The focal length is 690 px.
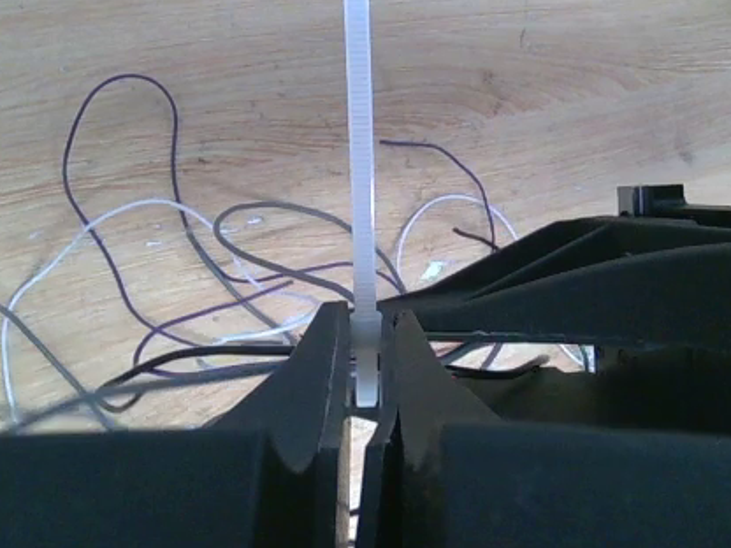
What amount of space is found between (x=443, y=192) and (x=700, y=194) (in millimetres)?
207

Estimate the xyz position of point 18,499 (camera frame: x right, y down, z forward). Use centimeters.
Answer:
(-1.6, 1.1, 3.3)

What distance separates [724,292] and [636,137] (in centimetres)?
37.4

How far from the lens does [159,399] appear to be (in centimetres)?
33.4

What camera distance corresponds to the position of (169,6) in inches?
14.18

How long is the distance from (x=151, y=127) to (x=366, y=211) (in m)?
0.248

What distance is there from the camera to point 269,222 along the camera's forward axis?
36.6 centimetres

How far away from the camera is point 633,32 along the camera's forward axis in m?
0.482

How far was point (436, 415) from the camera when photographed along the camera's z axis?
87mm

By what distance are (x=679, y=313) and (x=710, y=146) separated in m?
0.417

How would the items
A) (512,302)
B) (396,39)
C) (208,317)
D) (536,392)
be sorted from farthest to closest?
(396,39), (208,317), (536,392), (512,302)

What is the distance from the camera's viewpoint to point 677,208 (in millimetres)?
185

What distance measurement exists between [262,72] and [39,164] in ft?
0.411

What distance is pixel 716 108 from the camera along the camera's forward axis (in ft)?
1.648

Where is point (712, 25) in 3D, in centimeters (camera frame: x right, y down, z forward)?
(26.5, -19.0, 51.3)

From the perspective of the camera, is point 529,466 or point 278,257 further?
point 278,257

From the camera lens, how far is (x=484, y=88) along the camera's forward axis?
42.8 centimetres

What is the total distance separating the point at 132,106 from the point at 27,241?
0.278 ft

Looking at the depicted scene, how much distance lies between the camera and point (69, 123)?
13.17 inches

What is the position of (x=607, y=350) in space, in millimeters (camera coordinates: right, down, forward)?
(71, 22, 202)

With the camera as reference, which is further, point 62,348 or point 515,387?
point 62,348

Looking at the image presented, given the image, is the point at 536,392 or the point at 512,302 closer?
the point at 512,302

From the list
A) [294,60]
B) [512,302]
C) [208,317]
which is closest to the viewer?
[512,302]
